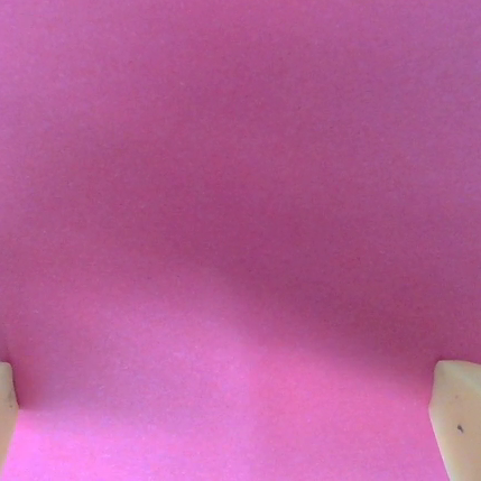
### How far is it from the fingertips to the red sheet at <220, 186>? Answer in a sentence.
The red sheet at <220, 186> is located 4.4 cm from the end effector's fingertips.

